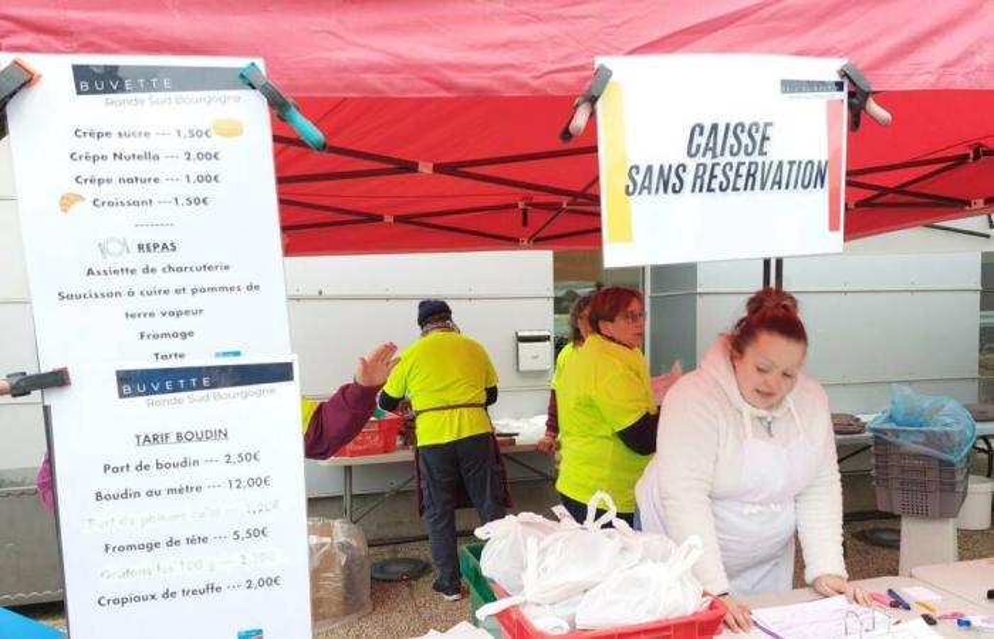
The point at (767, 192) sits 2.4 m from the camera.
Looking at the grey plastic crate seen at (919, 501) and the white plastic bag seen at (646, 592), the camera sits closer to the white plastic bag.
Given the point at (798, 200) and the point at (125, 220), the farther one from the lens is the point at (798, 200).
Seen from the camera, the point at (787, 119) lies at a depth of 2.4 m.
